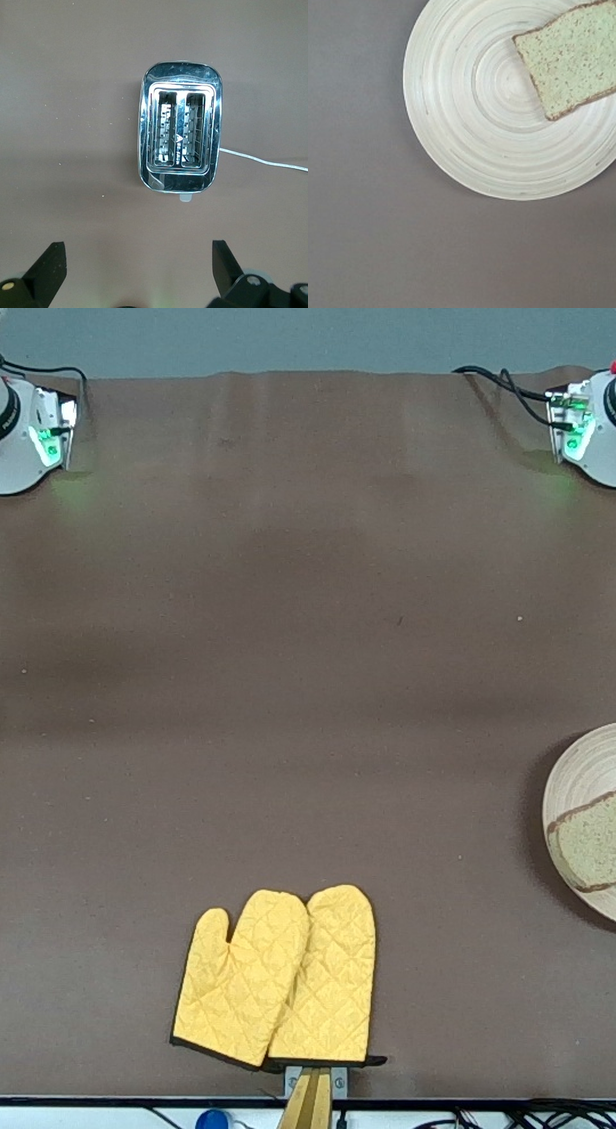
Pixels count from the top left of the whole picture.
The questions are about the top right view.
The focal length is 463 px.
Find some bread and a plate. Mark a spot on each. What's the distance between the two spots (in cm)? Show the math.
Bread: pixel (582, 57), depth ≈ 56.3 cm
Plate: pixel (479, 109), depth ≈ 61.0 cm
Difference in the image plane ≈ 14.0 cm
Depth difference = 61.0 - 56.3 = 4.7 cm
Total distance = √(difference in the image plane² + depth difference²) = √(14.0² + 4.7²) = 14.8 cm
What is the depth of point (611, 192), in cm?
63.2
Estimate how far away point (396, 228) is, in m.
0.651
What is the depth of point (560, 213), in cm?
64.0
